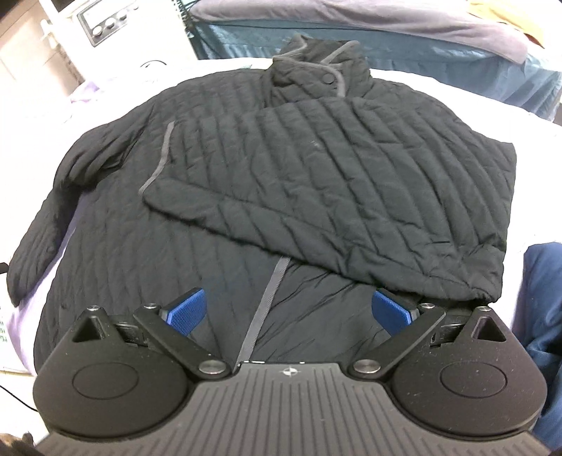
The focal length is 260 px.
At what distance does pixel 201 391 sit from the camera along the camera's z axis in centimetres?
4.7

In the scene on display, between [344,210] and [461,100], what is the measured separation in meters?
0.309

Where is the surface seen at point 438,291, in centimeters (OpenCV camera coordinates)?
(11.0, 4.7, 16.6)

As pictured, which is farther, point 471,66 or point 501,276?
point 471,66

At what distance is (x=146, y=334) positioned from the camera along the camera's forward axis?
7.1 centimetres

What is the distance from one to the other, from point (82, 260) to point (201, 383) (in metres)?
0.316

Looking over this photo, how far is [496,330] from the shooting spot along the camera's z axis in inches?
2.50

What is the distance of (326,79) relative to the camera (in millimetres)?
276

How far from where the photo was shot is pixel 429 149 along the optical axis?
0.208m

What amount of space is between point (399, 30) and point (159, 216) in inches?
29.62

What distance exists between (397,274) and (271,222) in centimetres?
11.2

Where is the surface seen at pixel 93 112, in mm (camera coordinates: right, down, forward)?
(-484, -289, 474)

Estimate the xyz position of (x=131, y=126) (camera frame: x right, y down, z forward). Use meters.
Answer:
(-0.240, -0.156, 0.331)

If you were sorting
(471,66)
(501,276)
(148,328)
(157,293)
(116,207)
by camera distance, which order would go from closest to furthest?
(148,328) → (501,276) → (157,293) → (116,207) → (471,66)

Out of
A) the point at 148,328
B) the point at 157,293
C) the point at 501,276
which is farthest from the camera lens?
the point at 157,293

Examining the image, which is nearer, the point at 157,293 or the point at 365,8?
the point at 157,293

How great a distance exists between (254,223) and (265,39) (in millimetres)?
957

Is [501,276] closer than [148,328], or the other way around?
[148,328]

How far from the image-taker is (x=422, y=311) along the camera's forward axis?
0.089 m

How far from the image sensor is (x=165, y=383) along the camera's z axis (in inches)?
1.83

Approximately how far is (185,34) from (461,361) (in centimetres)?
94.1

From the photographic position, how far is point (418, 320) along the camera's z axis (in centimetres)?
7.8

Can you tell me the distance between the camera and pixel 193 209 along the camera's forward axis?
24.6 centimetres
